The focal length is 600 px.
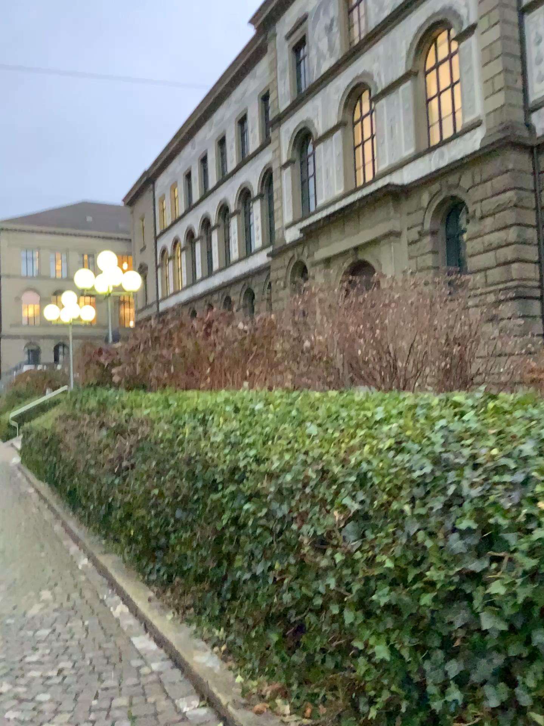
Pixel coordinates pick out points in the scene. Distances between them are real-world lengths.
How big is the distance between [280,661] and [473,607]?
49.8 inches

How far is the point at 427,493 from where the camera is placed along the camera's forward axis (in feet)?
7.00

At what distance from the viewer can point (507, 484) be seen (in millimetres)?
1872

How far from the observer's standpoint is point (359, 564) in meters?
2.27

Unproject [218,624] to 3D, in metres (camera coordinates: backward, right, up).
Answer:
(-3.36, -0.29, -1.50)

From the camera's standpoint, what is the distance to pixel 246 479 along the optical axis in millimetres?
3273

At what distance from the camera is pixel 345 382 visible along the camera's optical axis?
3455 millimetres

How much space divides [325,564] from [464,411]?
840 mm

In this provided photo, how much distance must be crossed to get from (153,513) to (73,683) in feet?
5.12

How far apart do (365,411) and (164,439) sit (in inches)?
77.7

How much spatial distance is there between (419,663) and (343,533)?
560 mm

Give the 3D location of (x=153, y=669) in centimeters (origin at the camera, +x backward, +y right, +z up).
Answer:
(-321, -63, -168)

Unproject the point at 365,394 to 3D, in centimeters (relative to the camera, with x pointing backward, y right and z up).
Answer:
(-322, 51, -21)

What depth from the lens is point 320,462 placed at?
2.76 metres

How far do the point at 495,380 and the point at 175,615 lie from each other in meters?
2.58

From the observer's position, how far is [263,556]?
3.00 meters

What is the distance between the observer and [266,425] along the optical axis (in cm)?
345

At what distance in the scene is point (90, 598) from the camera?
4434mm
